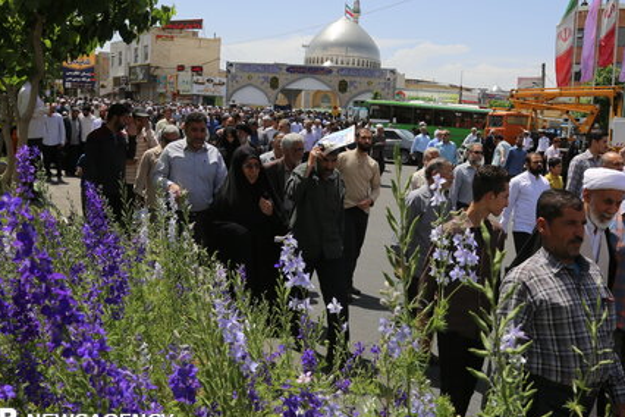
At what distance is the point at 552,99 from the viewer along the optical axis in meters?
35.5

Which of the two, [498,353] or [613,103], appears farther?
[613,103]

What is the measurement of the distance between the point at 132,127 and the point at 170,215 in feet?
13.4

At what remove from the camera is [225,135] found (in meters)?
10.4

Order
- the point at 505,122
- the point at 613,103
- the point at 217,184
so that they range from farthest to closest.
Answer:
1. the point at 505,122
2. the point at 613,103
3. the point at 217,184

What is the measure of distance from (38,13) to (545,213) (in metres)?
4.92

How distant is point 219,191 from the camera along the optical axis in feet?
22.5

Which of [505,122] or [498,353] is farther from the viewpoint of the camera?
[505,122]

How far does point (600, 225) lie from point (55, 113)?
50.8 ft

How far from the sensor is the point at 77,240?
4.41 m

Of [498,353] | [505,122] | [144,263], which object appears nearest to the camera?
[498,353]

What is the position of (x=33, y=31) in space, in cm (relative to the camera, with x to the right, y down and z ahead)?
(-244, -155, 679)

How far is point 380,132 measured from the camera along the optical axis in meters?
18.2

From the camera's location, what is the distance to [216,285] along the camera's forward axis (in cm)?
357

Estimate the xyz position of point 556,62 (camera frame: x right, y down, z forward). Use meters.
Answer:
(8.74, -5.22, 26.78)

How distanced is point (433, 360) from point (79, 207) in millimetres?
7865

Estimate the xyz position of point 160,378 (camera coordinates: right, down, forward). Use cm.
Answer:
(-72, 81, 372)

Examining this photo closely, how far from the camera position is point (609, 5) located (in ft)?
74.8

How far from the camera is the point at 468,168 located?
863cm

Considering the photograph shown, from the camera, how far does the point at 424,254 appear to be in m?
5.88

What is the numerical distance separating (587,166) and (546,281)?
7.49 meters

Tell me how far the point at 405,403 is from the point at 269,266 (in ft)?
14.7

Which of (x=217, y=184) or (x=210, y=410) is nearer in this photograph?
(x=210, y=410)
